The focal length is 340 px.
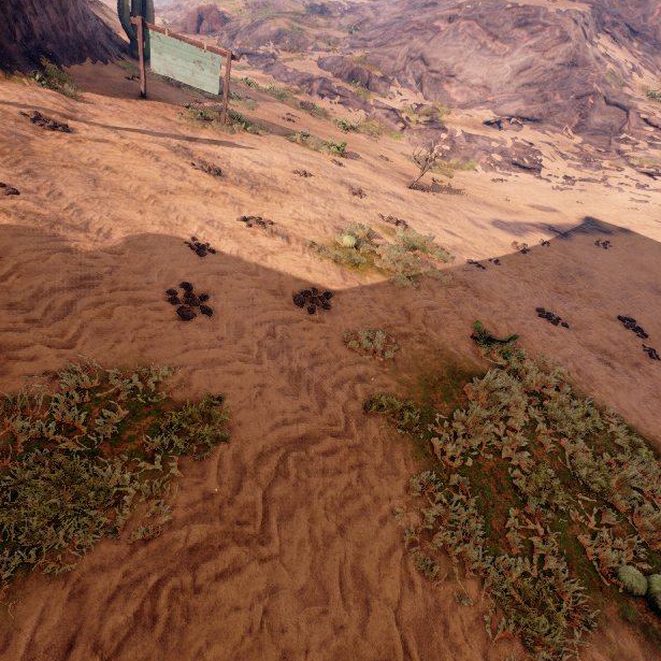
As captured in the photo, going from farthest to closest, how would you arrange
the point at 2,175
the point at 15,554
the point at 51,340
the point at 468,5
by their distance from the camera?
the point at 468,5
the point at 2,175
the point at 51,340
the point at 15,554

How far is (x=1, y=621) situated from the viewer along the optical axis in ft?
6.61

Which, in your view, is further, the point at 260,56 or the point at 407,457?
the point at 260,56

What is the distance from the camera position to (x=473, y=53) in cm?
2645

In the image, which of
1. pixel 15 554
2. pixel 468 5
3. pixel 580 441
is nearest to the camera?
pixel 15 554

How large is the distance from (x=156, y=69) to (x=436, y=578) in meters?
15.8

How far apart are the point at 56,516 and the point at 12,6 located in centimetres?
1549

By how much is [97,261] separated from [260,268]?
7.72ft

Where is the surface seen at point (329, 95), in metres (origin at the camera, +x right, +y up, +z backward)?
(-0.10, 16.86, -24.72)

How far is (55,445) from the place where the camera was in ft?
9.22

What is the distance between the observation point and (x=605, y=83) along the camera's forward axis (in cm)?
2241

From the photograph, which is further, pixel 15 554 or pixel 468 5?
pixel 468 5

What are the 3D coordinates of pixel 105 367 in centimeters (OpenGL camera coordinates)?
(-233, -38, -354)

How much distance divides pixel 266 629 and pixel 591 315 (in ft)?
32.9

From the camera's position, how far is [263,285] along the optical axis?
217 inches

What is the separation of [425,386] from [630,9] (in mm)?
43652

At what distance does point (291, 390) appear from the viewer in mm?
4105

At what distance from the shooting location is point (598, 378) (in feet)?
21.8

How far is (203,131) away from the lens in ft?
37.5

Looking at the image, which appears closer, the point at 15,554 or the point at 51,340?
the point at 15,554

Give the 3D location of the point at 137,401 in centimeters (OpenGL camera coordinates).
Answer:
(-189, -69, -332)

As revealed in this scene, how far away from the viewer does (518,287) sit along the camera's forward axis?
8962 mm

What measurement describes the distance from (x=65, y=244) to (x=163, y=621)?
4835mm
